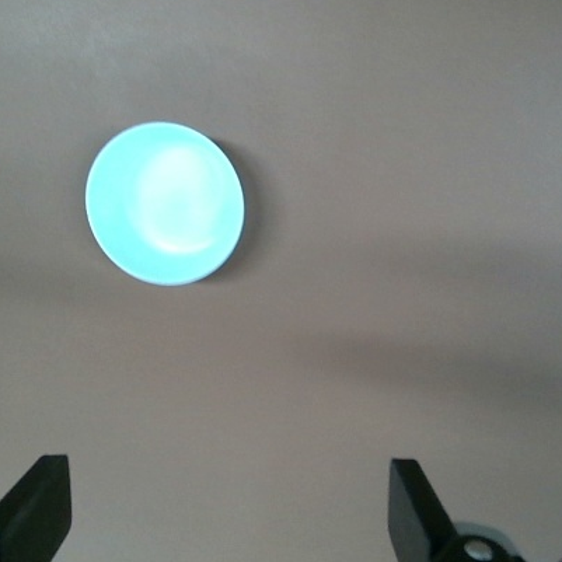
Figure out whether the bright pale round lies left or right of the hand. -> Left
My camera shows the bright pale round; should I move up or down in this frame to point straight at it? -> Up
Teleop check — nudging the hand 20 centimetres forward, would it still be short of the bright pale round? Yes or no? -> Yes
